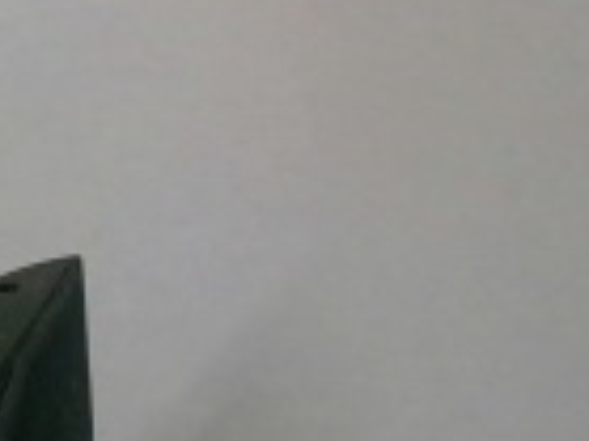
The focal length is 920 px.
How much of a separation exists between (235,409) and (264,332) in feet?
0.055

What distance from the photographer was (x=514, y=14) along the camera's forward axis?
0.247m

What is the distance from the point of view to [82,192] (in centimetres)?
17.4

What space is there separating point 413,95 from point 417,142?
0.015 metres

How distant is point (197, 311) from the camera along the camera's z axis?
0.537 feet

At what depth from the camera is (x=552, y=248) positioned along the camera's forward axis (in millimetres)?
197

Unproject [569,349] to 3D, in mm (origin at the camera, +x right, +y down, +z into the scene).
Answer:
(54, 26, 181)

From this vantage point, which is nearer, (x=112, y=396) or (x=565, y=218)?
(x=112, y=396)

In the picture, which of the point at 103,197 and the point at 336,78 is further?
the point at 336,78

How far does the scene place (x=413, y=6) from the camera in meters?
0.237

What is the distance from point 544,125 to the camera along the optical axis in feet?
0.727

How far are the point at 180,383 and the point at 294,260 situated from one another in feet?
0.118

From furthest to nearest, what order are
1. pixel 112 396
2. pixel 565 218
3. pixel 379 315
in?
pixel 565 218 > pixel 379 315 > pixel 112 396

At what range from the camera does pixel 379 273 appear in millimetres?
180

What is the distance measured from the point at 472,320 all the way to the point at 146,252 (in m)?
0.064

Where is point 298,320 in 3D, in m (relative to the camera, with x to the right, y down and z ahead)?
(0.001, 0.018, 0.169)

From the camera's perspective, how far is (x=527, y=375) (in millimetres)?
175

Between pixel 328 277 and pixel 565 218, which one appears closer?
pixel 328 277

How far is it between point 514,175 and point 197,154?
0.236ft

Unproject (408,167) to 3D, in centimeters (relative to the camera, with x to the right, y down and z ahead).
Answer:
(2.4, -1.1, 20.1)

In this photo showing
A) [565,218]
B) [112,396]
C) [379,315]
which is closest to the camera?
[112,396]

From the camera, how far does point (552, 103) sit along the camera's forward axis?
0.228 m

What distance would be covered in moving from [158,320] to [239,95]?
6.0cm
